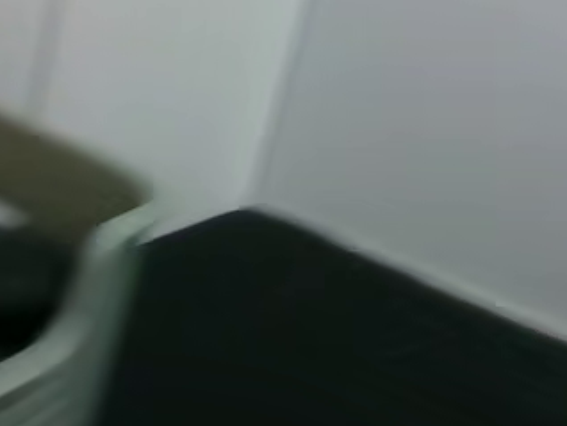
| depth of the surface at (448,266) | 99.9 centimeters. |
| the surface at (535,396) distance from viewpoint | 80.9 centimeters. |
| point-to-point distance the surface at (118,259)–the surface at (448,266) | 70.2 centimeters. |
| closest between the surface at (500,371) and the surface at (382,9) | The surface at (500,371). |
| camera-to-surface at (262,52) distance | 96.4 centimeters. |
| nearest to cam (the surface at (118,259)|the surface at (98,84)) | The surface at (118,259). |
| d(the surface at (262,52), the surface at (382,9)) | 11.2 centimeters. |
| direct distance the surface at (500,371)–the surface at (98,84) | 37.2 centimeters. |
